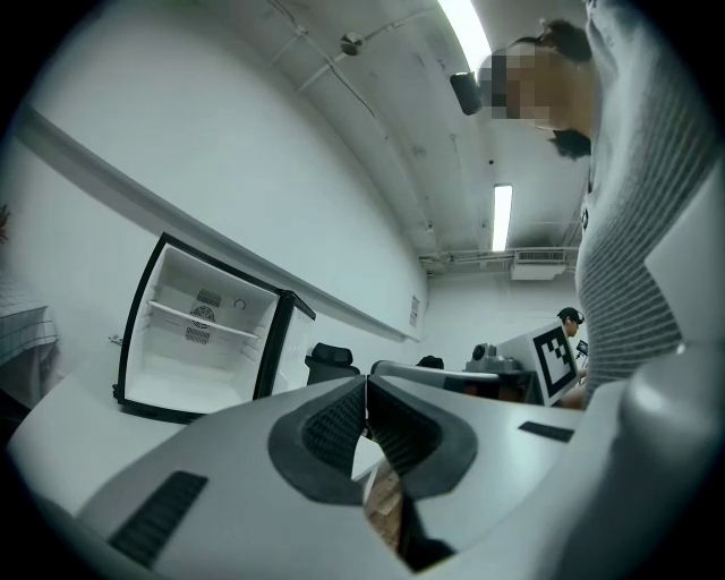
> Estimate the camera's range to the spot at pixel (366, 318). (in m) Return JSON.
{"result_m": 2.136}
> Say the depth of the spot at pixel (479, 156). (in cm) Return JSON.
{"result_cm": 161.5}
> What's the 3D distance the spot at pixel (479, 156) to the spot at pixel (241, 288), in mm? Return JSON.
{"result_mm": 2774}
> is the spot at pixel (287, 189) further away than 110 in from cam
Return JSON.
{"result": false}
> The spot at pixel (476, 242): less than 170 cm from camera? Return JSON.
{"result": false}
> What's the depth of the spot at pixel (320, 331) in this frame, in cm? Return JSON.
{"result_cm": 154.8}
